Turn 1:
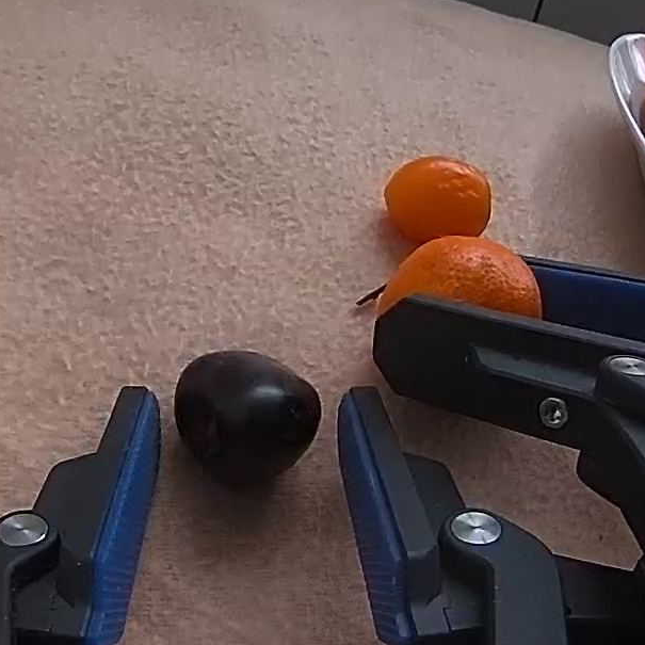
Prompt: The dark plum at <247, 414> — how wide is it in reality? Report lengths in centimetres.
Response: 2.7 cm

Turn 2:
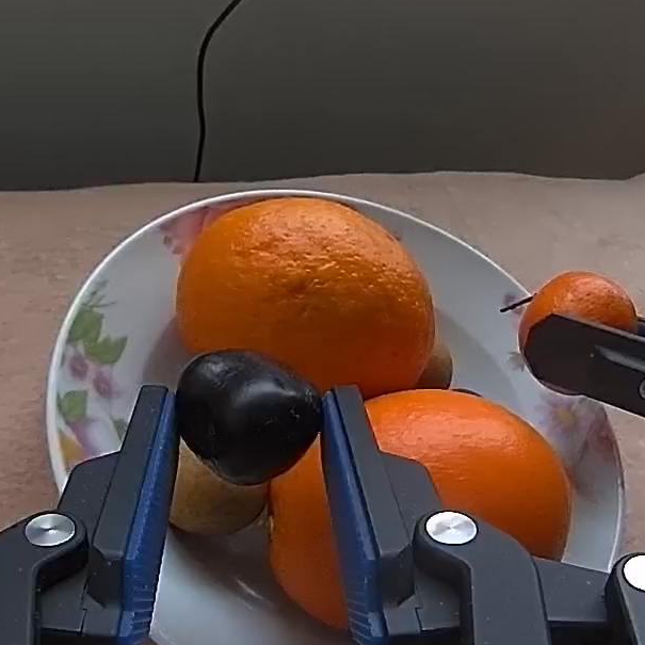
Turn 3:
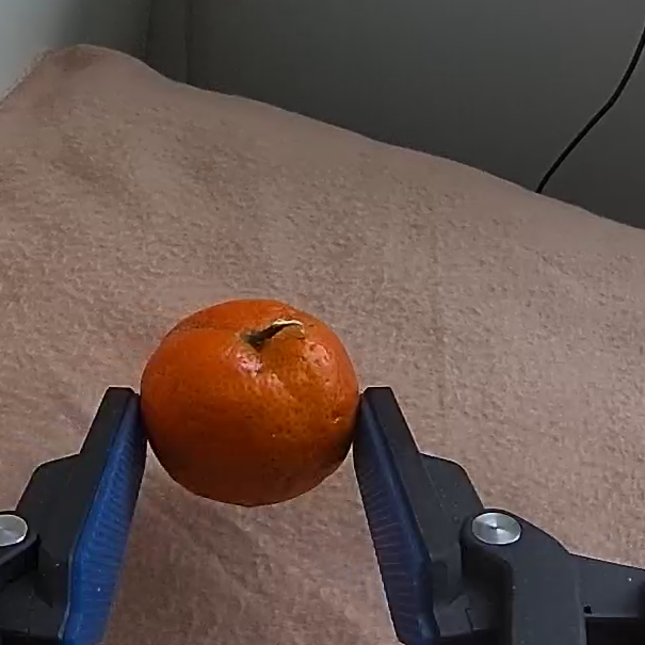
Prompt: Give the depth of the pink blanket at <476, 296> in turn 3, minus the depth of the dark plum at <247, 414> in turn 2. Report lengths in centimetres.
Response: 8.8 cm

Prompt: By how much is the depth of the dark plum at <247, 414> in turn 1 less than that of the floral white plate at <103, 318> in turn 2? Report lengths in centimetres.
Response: 7.0 cm

